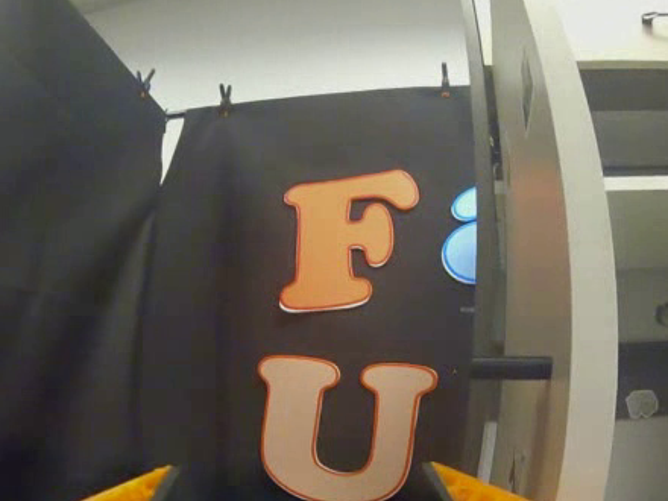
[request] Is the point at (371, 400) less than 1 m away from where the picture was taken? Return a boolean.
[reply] True
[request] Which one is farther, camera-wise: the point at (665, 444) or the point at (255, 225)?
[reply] The point at (255, 225).
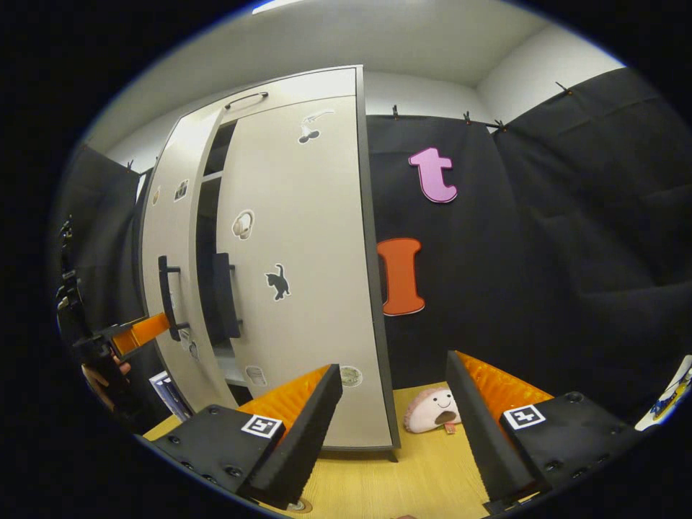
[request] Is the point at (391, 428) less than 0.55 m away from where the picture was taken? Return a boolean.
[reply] True
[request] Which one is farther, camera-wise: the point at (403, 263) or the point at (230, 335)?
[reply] The point at (403, 263).
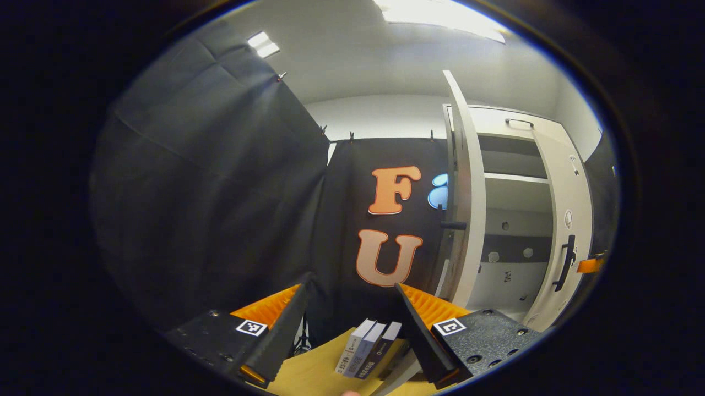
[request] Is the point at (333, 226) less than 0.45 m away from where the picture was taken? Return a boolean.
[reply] False
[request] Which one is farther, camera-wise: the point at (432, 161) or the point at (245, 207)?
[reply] The point at (432, 161).
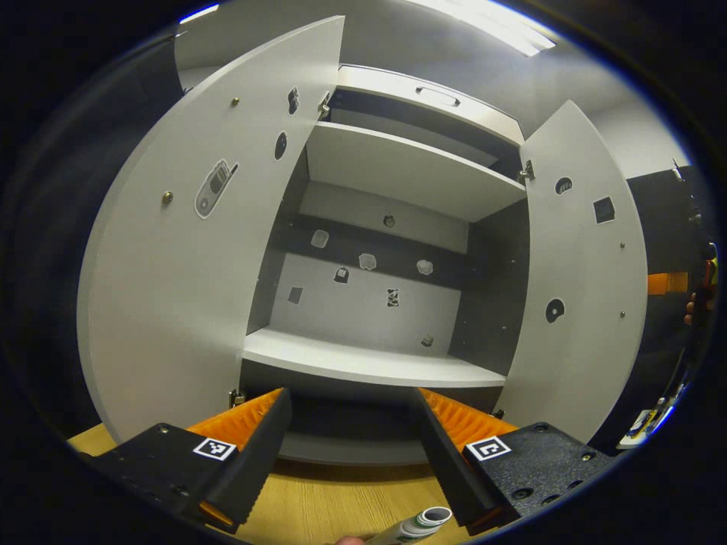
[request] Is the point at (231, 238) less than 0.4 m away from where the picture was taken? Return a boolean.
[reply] True
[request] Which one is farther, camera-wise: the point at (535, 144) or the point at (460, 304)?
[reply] The point at (460, 304).
